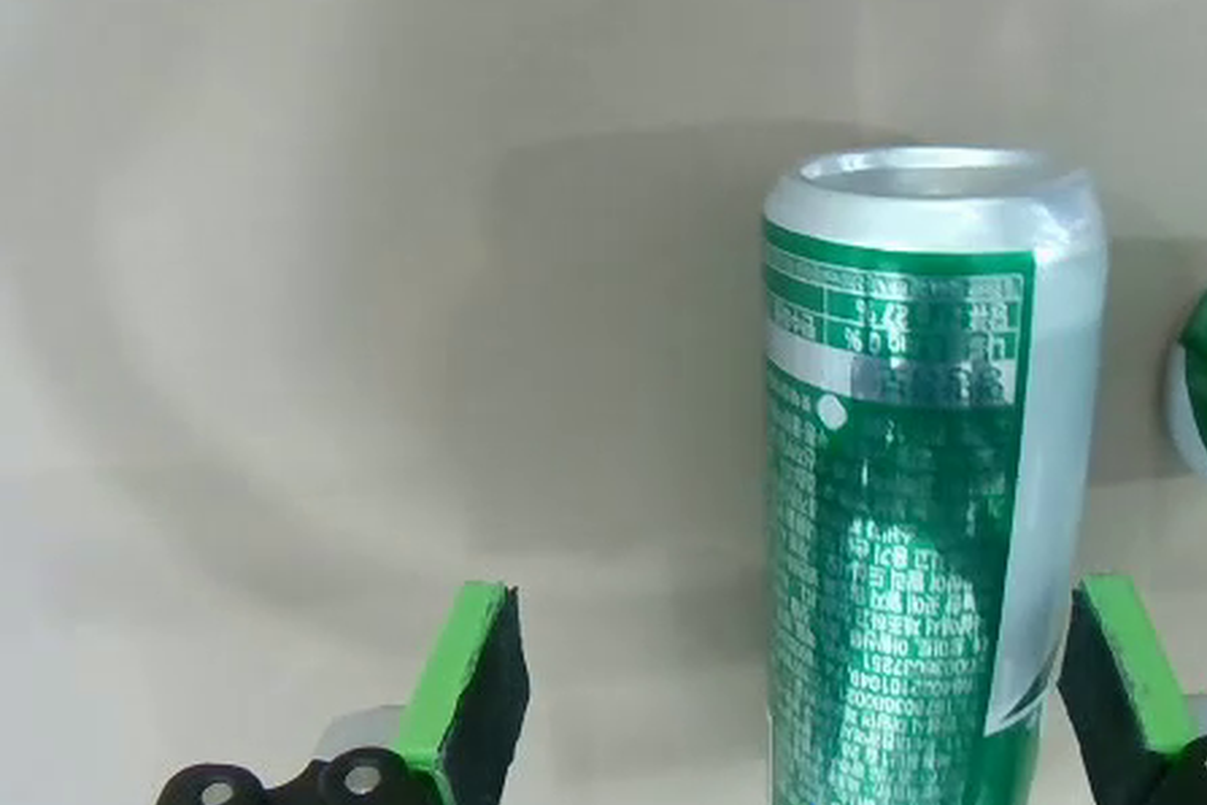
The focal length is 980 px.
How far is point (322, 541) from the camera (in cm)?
17.0
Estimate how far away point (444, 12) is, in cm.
14.6
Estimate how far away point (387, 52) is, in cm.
14.6
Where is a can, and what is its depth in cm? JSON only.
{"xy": [935, 276], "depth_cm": 12.1}
